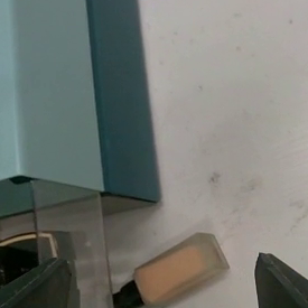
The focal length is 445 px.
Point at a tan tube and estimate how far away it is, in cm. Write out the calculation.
Position in the image: (175, 271)
Edges: (156, 256), (178, 298)
Span in the image = √((178 - 156)² + (298 - 256)²) = 47 px
Real span ≈ 3.8 cm
Depth = focal length · real span / span in the image = 445 · 3.8 / 47 = 36.0 cm
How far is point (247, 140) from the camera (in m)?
0.354
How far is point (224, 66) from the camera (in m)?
0.369
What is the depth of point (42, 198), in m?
0.250
